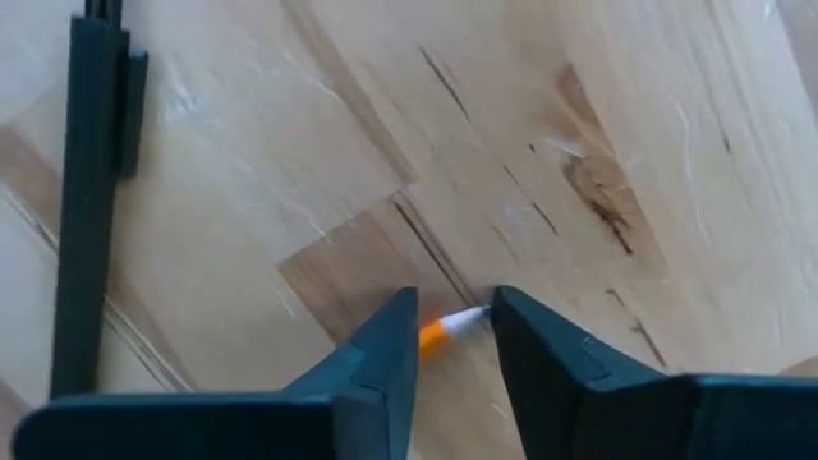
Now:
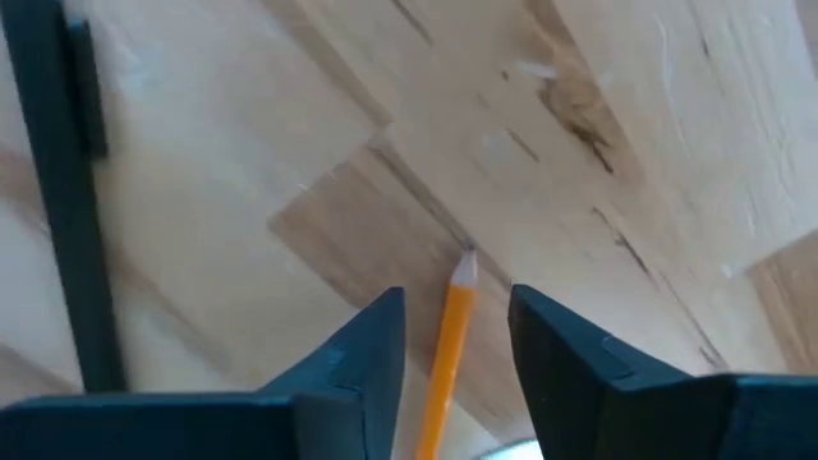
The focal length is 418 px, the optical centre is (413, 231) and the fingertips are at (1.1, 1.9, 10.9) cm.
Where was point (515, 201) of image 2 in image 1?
[528, 275]
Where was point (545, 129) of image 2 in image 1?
[565, 202]
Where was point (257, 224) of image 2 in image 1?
[264, 266]
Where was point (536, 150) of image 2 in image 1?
[555, 221]
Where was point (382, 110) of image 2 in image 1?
[410, 168]
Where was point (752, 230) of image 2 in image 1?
[777, 334]
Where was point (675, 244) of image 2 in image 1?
[694, 337]
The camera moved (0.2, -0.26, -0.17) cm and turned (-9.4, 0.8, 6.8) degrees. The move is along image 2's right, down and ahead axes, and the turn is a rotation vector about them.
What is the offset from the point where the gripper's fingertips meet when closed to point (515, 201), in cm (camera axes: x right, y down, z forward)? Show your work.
Match in image 1: (528, 275)
Lens distortion: small
Corrected for the turn = (528, 275) rotated by (9.4, -0.8, -6.8) degrees = (522, 193)
Parallax in y = 193 - 201 = -8 px, too small to triangulate
Depth ≈ 10.9 cm
Right of the camera = (x - centre x) · depth / focal length = (515 - 413) · 10.9 / 418 = 2.7 cm
Down from the camera = (y - centre y) · depth / focal length = (201 - 231) · 10.9 / 418 = -0.8 cm
Offset = (right, down, depth) - fingertips = (2.7, -0.8, 10.9) - (1.1, 1.9, 10.9) = (1.6, -2.7, 0.0) cm
Would the fingertips close on that exact spot? no
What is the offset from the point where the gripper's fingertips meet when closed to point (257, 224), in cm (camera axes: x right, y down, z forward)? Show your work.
Match in image 1: (264, 266)
Lens distortion: small
Corrected for the turn = (264, 266) rotated by (9.4, -0.8, -6.8) degrees = (259, 215)
Parallax in y = 215 - 224 = -9 px, too small to triangulate
Depth ≈ 10.8 cm
Right of the camera = (x - centre x) · depth / focal length = (257 - 413) · 10.8 / 418 = -4.0 cm
Down from the camera = (y - centre y) · depth / focal length = (224 - 231) · 10.8 / 418 = -0.2 cm
Offset = (right, down, depth) - fingertips = (-4.0, -0.2, 10.8) - (1.1, 1.9, 10.9) = (-5.1, -2.1, -0.1) cm
Would the fingertips close on that exact spot? no
